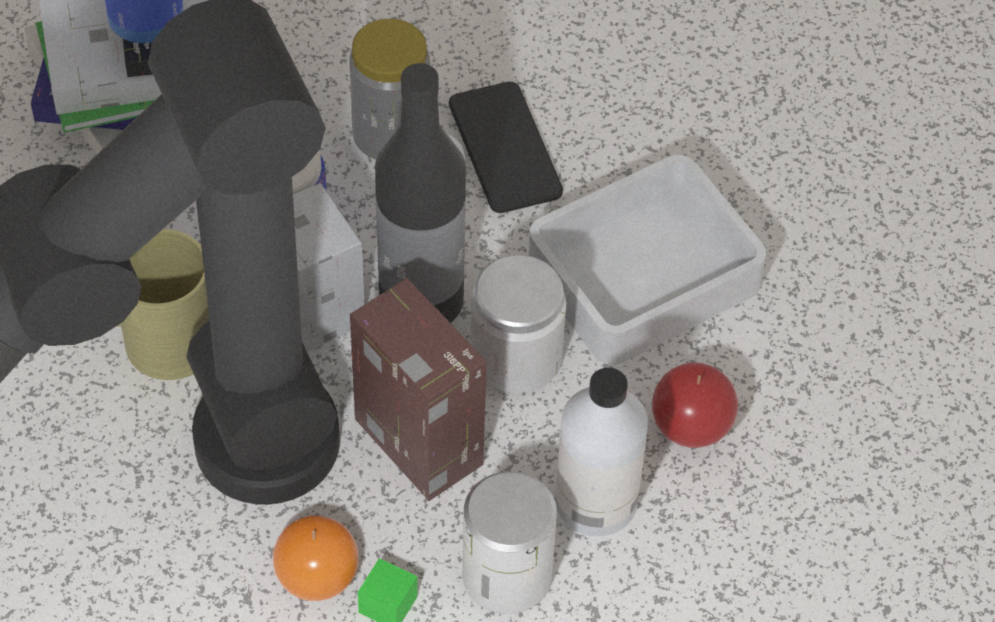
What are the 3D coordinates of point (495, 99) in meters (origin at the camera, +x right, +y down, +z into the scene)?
(-0.002, -0.201, 2.268)

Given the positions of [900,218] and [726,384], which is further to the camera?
[900,218]

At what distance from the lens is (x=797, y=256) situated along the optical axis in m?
2.179

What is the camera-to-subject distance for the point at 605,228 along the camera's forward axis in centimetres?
218.9

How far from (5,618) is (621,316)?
1.954ft

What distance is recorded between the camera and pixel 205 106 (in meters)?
1.625

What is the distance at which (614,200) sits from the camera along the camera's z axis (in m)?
2.169

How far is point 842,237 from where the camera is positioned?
2.193m

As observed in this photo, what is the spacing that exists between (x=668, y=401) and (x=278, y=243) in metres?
0.409

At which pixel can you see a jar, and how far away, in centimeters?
[518,323], 200.3 centimeters

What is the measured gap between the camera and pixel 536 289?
2023 mm

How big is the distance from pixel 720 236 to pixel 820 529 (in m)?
0.308

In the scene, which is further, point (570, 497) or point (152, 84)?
point (152, 84)

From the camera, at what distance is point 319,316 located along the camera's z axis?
2075 millimetres

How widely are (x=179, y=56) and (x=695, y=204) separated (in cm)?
68.1

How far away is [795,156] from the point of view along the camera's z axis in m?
2.246

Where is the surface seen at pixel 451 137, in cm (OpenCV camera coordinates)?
(-4.2, -15.9, 219.7)

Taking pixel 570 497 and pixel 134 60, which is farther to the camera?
pixel 134 60
